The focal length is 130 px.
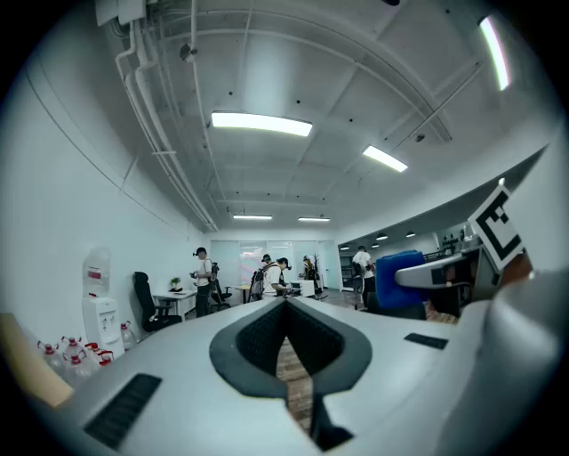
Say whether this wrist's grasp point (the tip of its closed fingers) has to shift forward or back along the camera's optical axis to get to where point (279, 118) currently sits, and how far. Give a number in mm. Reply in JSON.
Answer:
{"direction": "forward", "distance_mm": 1244}

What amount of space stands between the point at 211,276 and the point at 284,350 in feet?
6.364

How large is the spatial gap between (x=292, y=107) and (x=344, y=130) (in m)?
1.152

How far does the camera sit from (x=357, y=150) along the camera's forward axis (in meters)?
2.696

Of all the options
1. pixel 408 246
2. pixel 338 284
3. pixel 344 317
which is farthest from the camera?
pixel 338 284

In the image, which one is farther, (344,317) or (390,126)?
(390,126)

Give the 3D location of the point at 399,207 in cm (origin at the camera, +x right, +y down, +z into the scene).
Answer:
(331.4, -60.2, 318.0)

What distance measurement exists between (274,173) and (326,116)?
199.9 cm

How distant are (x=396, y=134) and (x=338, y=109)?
4.927 feet

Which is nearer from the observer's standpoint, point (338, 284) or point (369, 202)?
point (369, 202)

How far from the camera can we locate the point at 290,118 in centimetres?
136.8

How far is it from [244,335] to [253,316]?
1.4cm

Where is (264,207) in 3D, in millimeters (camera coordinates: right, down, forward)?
(-792, -810, 5164)

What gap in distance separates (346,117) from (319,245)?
4655 millimetres

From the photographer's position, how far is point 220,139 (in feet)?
7.887

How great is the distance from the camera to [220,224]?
16.549ft

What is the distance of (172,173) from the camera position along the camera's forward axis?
1844 mm

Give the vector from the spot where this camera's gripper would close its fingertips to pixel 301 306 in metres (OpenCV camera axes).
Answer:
(0.004, 0.002, -0.022)

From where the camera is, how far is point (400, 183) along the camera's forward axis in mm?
3113

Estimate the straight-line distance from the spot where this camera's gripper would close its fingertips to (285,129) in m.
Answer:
1.917

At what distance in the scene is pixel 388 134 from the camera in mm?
2112

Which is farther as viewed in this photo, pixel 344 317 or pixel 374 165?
pixel 374 165

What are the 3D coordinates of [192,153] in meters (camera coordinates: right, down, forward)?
(-2.129, -1.734, 2.513)

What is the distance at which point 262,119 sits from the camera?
4.405 feet

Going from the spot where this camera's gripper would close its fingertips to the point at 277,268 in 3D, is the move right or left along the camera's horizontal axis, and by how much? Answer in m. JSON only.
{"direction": "left", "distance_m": 0.126}

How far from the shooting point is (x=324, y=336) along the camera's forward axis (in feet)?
0.202

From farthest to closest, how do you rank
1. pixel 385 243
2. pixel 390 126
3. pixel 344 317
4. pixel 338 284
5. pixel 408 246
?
pixel 338 284 > pixel 385 243 > pixel 408 246 > pixel 390 126 > pixel 344 317
